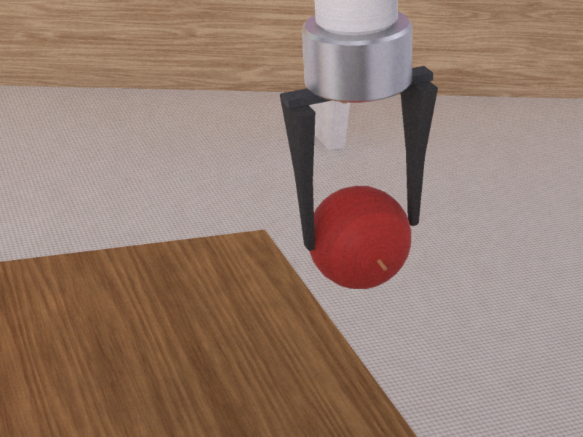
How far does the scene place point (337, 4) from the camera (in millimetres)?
555

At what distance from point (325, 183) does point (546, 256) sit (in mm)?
708

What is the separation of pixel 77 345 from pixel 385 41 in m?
0.601

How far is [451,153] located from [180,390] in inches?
98.60

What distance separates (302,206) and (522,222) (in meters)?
2.444

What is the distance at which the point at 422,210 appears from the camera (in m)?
2.985

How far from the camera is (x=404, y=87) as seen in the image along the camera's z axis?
583mm

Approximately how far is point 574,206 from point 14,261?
227.1 cm

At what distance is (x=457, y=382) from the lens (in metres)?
2.255

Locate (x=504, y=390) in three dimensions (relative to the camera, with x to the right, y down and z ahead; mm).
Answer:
(480, 386, 2246)

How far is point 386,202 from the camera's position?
0.642 meters

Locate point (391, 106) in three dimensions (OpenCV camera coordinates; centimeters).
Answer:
(37.2, -41.5, 370.5)

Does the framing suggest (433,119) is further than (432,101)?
Yes

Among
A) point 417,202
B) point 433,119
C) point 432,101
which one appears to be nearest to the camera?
point 432,101

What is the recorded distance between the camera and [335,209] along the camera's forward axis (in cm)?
63.9

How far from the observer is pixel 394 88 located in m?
0.576

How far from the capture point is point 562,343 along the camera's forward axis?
7.969ft

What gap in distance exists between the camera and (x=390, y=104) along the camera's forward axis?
12.216 ft

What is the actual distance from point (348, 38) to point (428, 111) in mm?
79

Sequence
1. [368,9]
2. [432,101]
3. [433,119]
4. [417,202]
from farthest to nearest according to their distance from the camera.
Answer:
[433,119], [417,202], [432,101], [368,9]

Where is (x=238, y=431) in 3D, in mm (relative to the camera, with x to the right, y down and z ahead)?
(-50, 202, 944)

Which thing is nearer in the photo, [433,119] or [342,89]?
[342,89]
